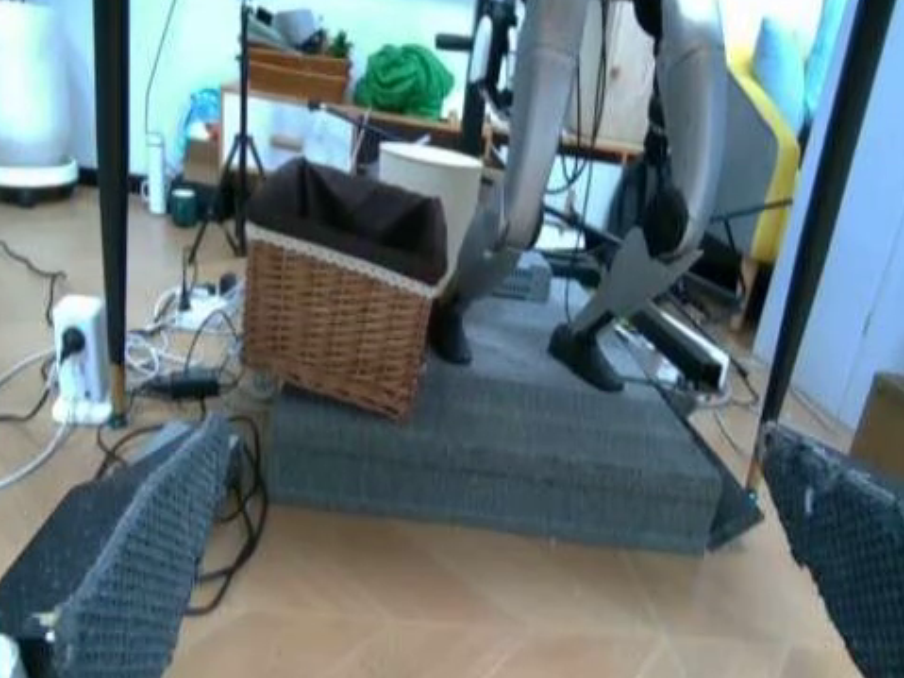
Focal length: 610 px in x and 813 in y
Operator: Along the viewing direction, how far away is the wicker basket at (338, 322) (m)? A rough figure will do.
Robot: 0.97 meters
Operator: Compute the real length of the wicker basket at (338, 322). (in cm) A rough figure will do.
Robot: 29 centimeters
